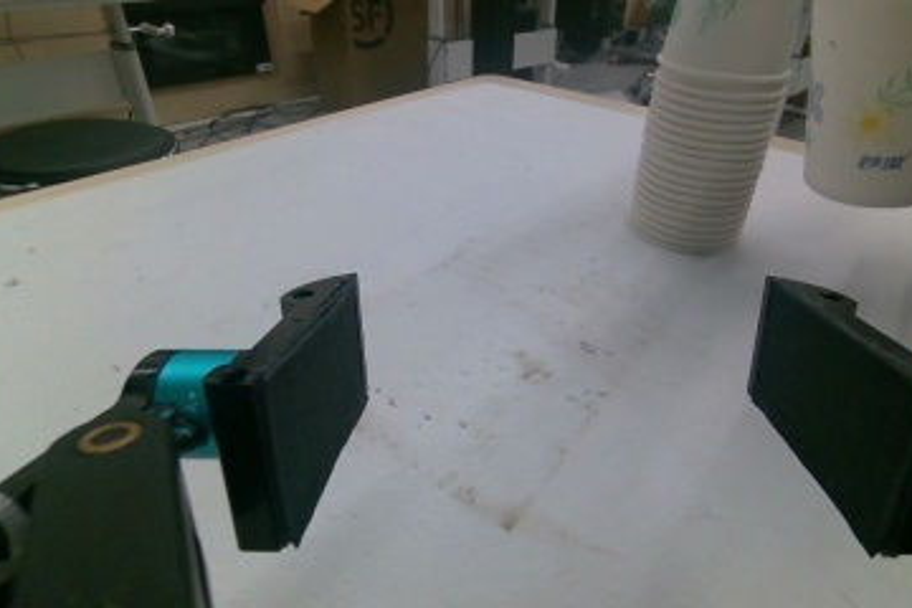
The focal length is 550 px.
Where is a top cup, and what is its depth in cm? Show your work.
Position in the image: (730, 36)
Endpoints: (667, 38), (794, 38)
Size in the image = 794 - 667 = 127 px
Actual size ≈ 6.2 cm
Depth = focal length * actual size / size in the image = 550 * 6.2 / 127 = 26.9 cm
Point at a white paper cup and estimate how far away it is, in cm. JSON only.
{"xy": [903, 51], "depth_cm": 18.2}
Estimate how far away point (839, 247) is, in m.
0.359
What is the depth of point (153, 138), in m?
1.035
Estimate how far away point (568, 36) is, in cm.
360.4
